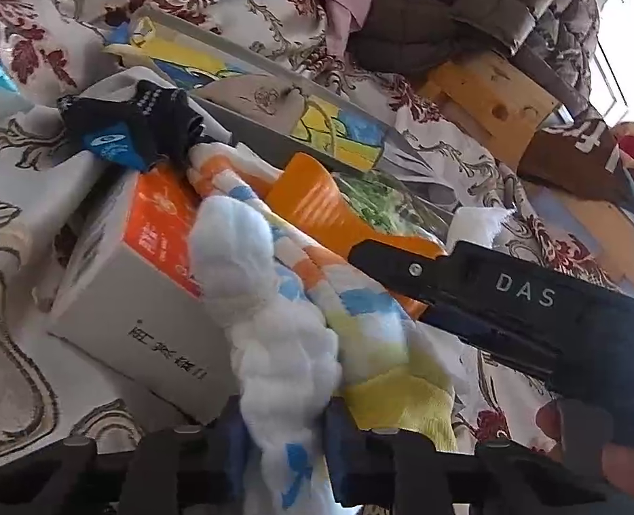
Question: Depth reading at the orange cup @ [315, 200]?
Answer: roughly 23.2 cm

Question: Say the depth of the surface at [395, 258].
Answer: roughly 17.8 cm

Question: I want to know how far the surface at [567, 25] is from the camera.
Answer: roughly 92.4 cm

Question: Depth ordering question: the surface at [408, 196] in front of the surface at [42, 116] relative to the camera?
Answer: no

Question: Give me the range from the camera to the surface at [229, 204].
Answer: roughly 13.9 cm

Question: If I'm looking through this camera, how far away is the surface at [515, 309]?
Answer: roughly 15.6 cm

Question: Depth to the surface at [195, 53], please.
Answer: roughly 52.5 cm

